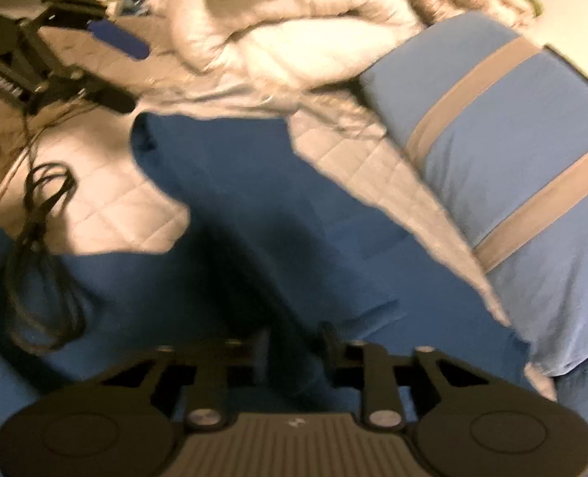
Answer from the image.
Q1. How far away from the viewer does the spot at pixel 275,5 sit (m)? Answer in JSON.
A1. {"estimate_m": 0.380}

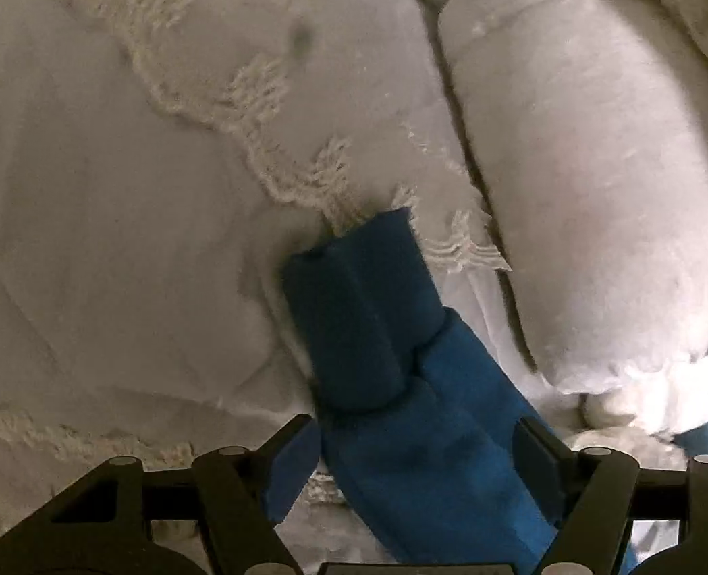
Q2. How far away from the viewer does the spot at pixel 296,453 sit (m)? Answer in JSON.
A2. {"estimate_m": 0.119}

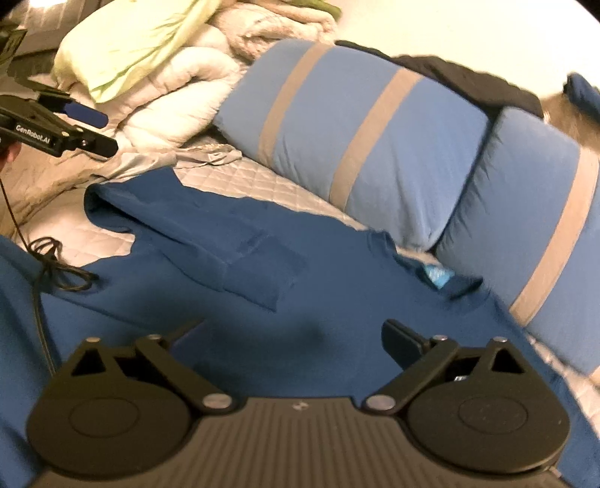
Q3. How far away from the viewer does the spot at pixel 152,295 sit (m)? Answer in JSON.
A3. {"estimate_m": 0.225}

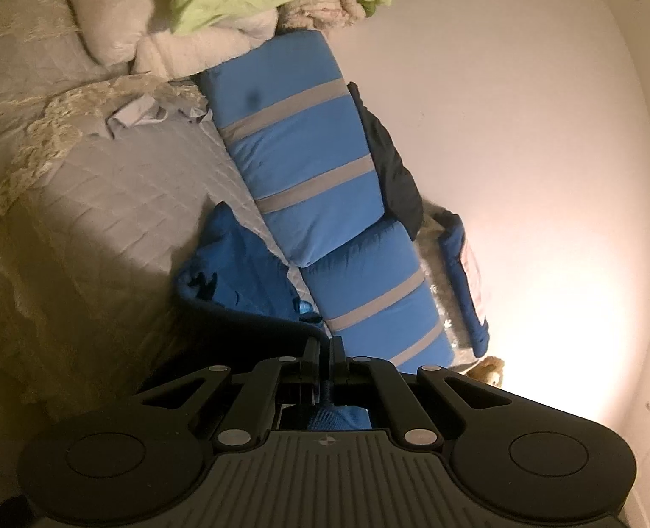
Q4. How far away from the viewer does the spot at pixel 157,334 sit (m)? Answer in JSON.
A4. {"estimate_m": 0.333}

